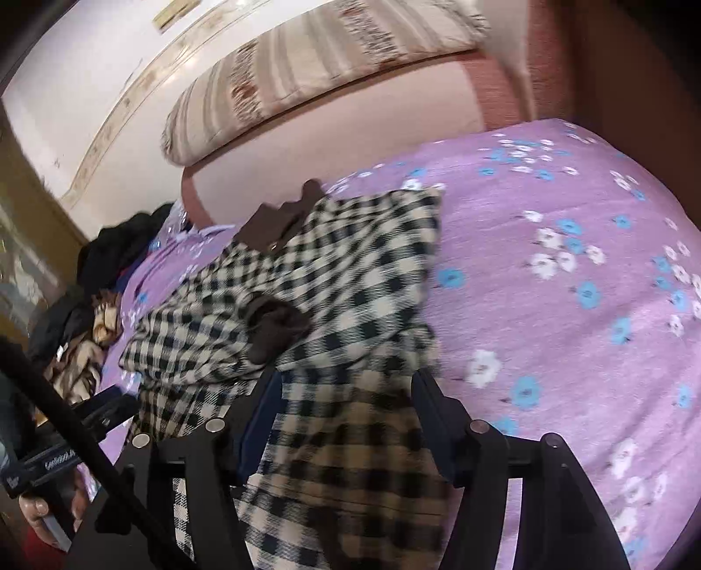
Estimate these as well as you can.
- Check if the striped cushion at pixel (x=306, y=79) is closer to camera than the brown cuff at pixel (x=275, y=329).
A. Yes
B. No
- B
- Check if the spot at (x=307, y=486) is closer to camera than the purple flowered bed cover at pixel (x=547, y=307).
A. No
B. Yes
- B
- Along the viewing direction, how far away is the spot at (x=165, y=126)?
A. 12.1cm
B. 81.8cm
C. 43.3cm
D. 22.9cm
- C
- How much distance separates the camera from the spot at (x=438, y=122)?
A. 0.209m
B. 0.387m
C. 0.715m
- B
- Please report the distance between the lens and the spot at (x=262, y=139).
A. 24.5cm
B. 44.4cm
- B
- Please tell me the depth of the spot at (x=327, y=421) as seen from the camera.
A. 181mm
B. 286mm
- A
